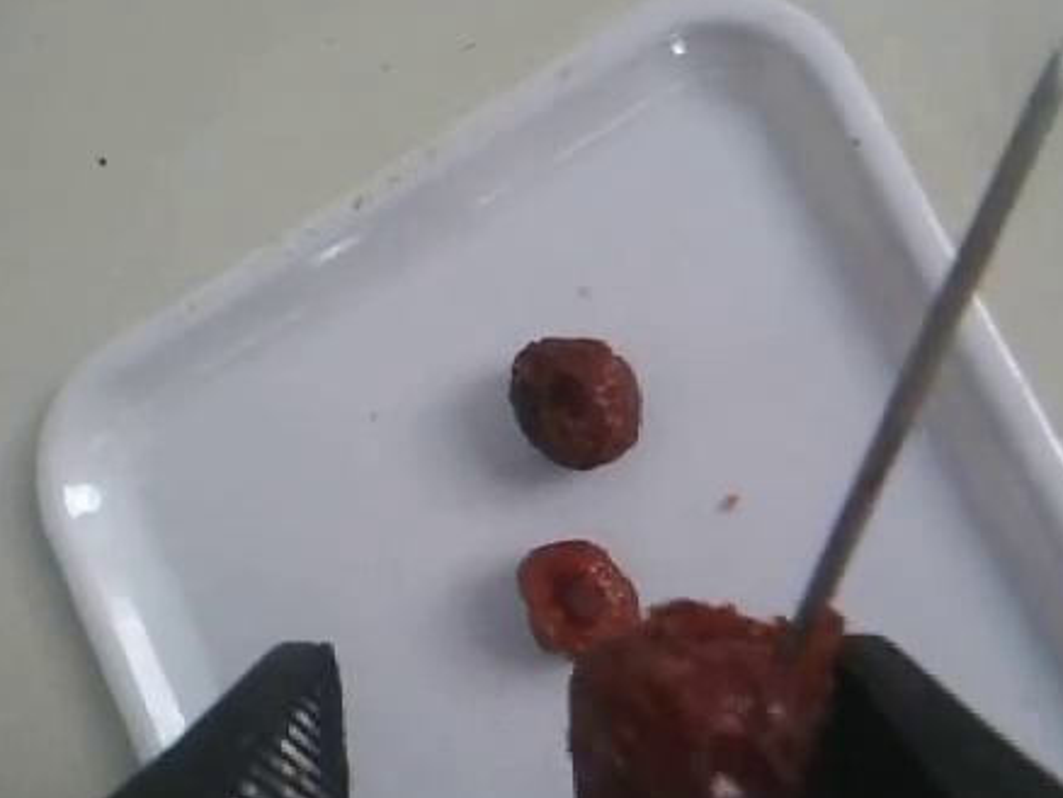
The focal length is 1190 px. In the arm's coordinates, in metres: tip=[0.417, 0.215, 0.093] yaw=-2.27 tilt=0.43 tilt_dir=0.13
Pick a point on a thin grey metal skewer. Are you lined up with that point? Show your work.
Thin grey metal skewer: pixel (952, 297)
Spot straight below the gripper: (584, 730)
Error right in the image ≈ 0.033 m
Error up in the image ≈ 0.046 m
Image right, in the arm's axes = (cos(yaw), sin(yaw)) = (cos(-2.27), sin(-2.27)) = (-0.644, -0.765)
Image up, in the arm's axes = (-sin(yaw), cos(yaw)) = (0.765, -0.644)
Move = error right · image right + error up · image up = 0.033 · (-0.644, -0.765) + 0.046 · (0.765, -0.644) = (0.014, -0.055) m
Goal = tip + move = (0.417, 0.215) + (0.014, -0.055) = (0.431, 0.160) m
Distance to move = √(0.014² + (-0.055)²) = 0.057 m
Lined up (within 0.02 m)? 0.057 ≥ 0.02, so no
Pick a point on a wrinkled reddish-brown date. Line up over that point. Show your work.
Wrinkled reddish-brown date: pixel (695, 726)
Spot straight below the gripper: (584, 730)
Error right in the image ≈ 0.013 m
Error up in the image ≈ 0.006 m
Image right, in the arm's axes = (cos(yaw), sin(yaw)) = (cos(-2.27), sin(-2.27)) = (-0.644, -0.765)
Image up, in the arm's axes = (-sin(yaw), cos(yaw)) = (0.765, -0.644)
Move = error right · image right + error up · image up = 0.013 · (-0.644, -0.765) + 0.006 · (0.765, -0.644) = (-0.004, -0.014) m
Goal = tip + move = (0.417, 0.215) + (-0.004, -0.014) = (0.413, 0.201) m
Distance to move = √((-0.004)² + (-0.014)²) = 0.015 m
Lined up to begin with (within 0.02 m)? 0.015 < 0.02, so yes
